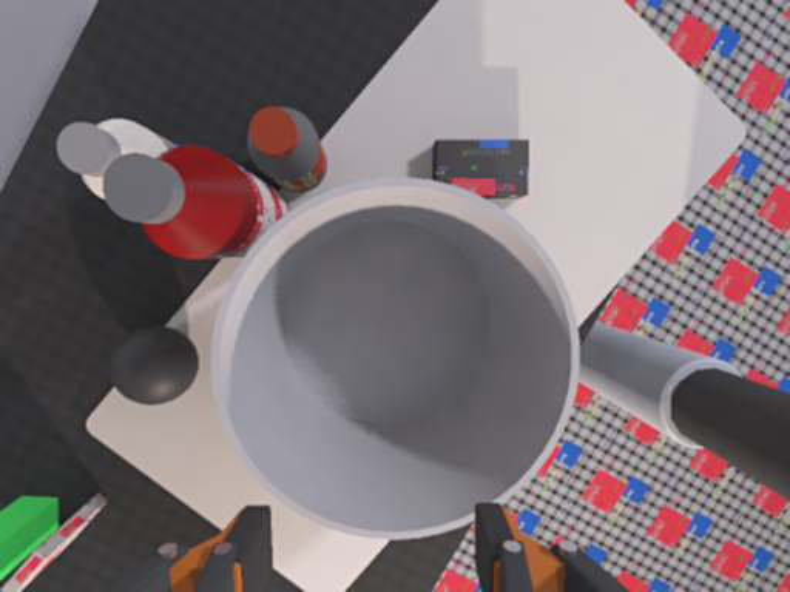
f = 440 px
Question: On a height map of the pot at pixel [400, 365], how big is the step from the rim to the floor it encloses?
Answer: About 5.9 inches.

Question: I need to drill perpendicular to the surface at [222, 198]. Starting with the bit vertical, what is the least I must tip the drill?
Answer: About 65°.

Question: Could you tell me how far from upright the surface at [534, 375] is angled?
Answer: About 4°.

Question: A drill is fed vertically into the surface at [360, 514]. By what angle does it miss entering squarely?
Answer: About 87°.

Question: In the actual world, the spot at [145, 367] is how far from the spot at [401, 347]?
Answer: About 8.4 inches.

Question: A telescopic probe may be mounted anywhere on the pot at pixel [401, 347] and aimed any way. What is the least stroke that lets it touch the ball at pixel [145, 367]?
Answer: About 2.5 inches.

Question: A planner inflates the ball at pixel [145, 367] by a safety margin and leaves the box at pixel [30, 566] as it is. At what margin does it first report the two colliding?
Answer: About 4.6 inches.

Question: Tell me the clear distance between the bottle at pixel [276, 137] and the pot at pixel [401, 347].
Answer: About 1.4 inches.

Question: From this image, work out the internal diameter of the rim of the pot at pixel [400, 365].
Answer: About 8.3 inches.

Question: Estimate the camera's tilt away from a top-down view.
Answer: About 7°.

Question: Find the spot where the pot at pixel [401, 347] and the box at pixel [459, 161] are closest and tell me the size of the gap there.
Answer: About 0.8 inches.

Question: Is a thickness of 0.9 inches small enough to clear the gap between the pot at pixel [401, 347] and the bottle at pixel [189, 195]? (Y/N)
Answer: N.

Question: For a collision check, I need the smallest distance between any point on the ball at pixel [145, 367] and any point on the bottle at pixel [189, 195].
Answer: About 3.2 inches.

